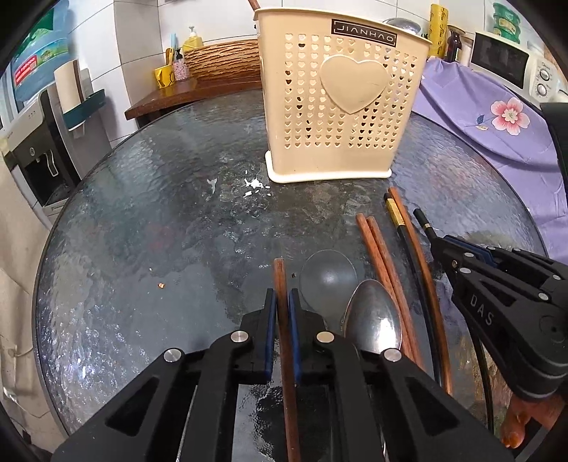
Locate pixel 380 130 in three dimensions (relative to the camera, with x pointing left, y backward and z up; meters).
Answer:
(-0.088, -0.165, 0.098)

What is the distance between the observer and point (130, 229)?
0.558 ft

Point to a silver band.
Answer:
(429, 226)

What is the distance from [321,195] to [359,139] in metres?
0.063

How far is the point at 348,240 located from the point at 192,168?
0.185 m

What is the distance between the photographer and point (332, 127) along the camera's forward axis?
0.161 meters

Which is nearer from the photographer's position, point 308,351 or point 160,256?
point 308,351

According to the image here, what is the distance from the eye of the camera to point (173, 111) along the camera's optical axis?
1.257 ft

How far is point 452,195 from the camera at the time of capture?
200 millimetres

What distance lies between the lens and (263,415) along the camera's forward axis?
0.289 feet

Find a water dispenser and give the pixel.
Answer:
[39,142]

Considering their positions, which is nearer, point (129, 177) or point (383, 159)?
point (383, 159)

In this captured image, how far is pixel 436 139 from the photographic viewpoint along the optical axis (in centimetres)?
30.7

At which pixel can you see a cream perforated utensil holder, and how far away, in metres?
(337, 103), 0.141 metres

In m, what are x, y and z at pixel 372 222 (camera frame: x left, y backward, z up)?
(-0.070, -0.162, 0.013)

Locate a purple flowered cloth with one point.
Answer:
(490, 117)

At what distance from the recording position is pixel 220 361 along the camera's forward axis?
63mm

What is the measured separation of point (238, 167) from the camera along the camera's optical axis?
221 millimetres

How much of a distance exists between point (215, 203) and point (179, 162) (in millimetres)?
106

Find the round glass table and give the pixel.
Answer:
[159,220]

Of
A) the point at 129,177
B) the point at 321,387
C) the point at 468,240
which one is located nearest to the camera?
the point at 321,387

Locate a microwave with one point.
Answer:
[504, 60]

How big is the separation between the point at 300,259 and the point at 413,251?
0.289 ft
